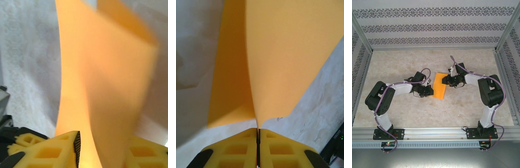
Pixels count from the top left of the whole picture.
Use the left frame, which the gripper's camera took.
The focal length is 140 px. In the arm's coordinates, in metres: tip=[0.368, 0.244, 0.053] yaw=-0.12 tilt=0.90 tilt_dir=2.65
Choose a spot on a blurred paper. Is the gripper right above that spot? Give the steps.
Blurred paper: pixel (105, 77)
Where the gripper would land: (129, 122)
Gap right in the image ≈ -0.026 m
Gap up in the image ≈ 0.036 m
Image right, in the arm's axes = (cos(yaw), sin(yaw)) = (cos(-0.12), sin(-0.12)) = (0.993, -0.120)
Image up, in the arm's axes = (-sin(yaw), cos(yaw)) = (0.120, 0.993)
Move = gap right * image right + gap up * image up = -0.026 * (0.993, -0.120) + 0.036 * (0.120, 0.993) = (-0.021, 0.039) m
Goal = tip + move = (0.368, 0.244) + (-0.021, 0.039) = (0.347, 0.283) m
Distance to move = sqrt((-0.021)^2 + 0.039^2) = 0.044 m
Lined up (within 0.02 m)? 0.044 >= 0.02, so no
